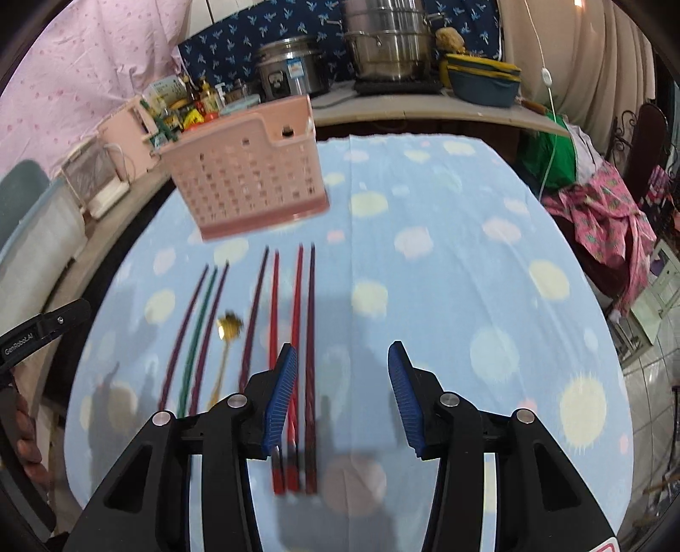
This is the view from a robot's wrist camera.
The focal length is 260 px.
deeper object, the point at (242, 401) vs the point at (387, 381) = point at (387, 381)
nearer to lens (the point at (491, 361) / the point at (199, 283)) = point at (491, 361)
lens-to-point at (242, 228) distance (cm) = 32
